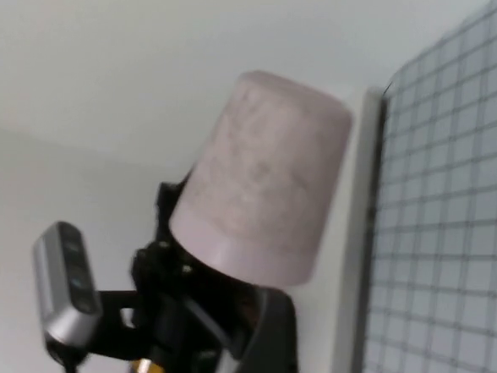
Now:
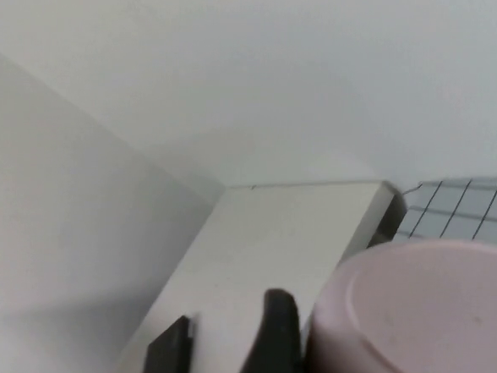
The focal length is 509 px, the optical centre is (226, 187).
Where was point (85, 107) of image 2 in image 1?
[114, 142]
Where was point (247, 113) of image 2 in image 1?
[233, 80]
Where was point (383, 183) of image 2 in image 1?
[366, 93]
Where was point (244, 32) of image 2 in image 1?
[197, 6]
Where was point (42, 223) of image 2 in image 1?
[113, 250]
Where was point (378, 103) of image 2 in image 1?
[318, 17]
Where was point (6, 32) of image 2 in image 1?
[32, 99]
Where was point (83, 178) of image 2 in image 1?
[133, 202]
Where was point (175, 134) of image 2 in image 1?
[191, 131]
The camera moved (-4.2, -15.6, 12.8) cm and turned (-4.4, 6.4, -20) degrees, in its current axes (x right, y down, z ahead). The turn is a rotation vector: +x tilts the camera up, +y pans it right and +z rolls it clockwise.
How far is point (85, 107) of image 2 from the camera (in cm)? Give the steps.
Match in image 1: (114, 142)
Lens distortion: small
With the camera's turn undone = (114, 142) rotated by (4.4, -6.4, 20) degrees = (82, 54)
Disparity in y = 54 − 107 = -53 px
Pixels from centre = 54 − 187 = -133 px
Depth = (focal length × move down − pixels from centre × move ahead) ÷ disparity = (509 × (-15.6) − (-133) × 12.8) ÷ (-53) = (-7940.4 − (-1702.4)) ÷ (-53) = -6238 ÷ (-53) = 117.7 cm
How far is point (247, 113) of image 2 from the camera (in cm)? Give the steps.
Match in image 1: (233, 80)
Lens distortion: small
With the camera's turn undone = (233, 80) rotated by (4.4, -6.4, 20) degrees = (221, 38)
Disparity in y = 38 − 113 = -75 px
Pixels from centre = 38 − 187 = -149 px
Depth = (focal length × move down − pixels from centre × move ahead) ÷ disparity = (509 × (-15.6) − (-149) × 12.8) ÷ (-75) = (-7940.4 − (-1907.2)) ÷ (-75) = -6033.2 ÷ (-75) = 80.4 cm
